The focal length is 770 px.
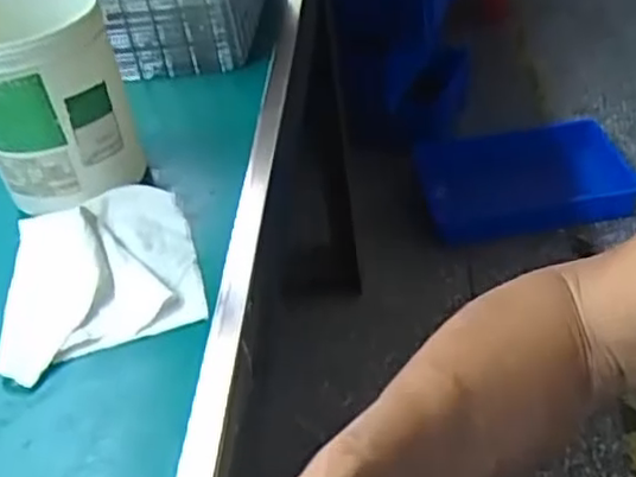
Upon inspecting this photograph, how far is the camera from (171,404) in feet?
1.430

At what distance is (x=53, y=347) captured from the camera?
0.463m

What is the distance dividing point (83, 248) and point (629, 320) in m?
0.337

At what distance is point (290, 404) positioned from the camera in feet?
4.339

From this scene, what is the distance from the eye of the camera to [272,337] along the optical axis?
4.471ft

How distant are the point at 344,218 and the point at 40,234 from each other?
0.911 m

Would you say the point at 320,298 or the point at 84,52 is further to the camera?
the point at 320,298

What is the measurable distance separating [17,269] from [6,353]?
72mm

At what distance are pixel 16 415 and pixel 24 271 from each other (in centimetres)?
10.8

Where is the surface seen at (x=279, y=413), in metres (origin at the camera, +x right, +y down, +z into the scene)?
(-0.062, 0.287, 1.301)

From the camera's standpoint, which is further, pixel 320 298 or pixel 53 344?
pixel 320 298

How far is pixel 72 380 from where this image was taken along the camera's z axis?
1.473 feet

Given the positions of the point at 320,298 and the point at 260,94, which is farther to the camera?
the point at 320,298

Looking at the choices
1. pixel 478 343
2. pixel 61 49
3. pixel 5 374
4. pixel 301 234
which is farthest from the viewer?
pixel 301 234

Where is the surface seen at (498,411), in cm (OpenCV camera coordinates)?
(7.9, 7.5, 33.7)

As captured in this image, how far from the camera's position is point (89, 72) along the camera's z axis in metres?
0.518

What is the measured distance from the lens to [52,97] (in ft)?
1.654

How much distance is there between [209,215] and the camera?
22.17 inches

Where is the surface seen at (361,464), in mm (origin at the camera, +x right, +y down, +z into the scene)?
(16, 79, 277)

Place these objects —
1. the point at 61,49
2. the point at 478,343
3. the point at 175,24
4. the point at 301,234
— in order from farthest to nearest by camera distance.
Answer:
the point at 301,234, the point at 175,24, the point at 61,49, the point at 478,343

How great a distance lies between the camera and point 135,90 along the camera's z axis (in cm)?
71.1

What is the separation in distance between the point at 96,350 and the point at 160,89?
323mm

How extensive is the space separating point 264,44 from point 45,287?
0.338 m
